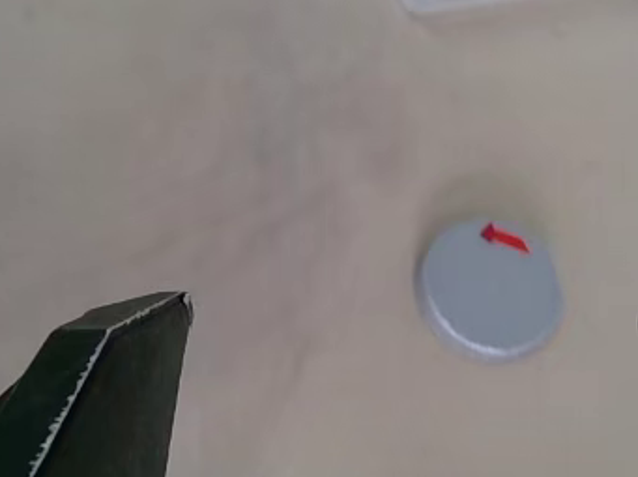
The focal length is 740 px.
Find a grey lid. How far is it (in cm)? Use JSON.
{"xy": [487, 283], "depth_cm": 27.1}
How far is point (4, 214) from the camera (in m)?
0.257
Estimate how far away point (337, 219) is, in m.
0.290
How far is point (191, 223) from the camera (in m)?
0.273
